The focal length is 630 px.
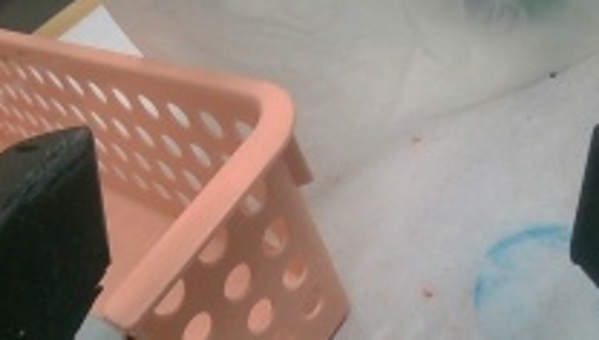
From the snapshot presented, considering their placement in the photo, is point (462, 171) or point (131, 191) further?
point (131, 191)

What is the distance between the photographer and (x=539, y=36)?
0.249 m

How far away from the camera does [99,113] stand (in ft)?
0.738

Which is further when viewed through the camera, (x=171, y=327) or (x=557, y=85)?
(x=557, y=85)

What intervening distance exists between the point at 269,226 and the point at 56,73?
121mm

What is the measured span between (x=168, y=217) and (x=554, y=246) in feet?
0.484

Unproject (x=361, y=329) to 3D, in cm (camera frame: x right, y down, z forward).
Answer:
(1.9, 4.9, 19.0)

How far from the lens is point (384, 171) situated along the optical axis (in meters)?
0.235

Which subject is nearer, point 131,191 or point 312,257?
point 312,257

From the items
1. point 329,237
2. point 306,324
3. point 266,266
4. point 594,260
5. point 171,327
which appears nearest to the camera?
point 594,260

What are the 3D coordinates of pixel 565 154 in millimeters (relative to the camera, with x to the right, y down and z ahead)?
(90, -5, 211)

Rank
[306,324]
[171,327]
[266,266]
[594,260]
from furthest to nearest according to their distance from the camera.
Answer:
[306,324]
[266,266]
[171,327]
[594,260]

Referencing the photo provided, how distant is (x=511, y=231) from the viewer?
196mm

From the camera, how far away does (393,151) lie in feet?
0.792

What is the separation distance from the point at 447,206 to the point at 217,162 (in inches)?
3.18

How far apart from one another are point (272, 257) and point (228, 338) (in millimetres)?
22

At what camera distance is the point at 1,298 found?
7.2 centimetres

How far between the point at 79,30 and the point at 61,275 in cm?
39.1

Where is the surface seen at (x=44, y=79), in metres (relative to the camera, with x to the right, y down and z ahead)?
(-0.096, -0.034, 0.238)

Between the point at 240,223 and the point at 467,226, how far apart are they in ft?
0.305

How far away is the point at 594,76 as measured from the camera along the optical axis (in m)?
0.232

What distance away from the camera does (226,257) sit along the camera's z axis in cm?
14.0

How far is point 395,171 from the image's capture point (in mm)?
233
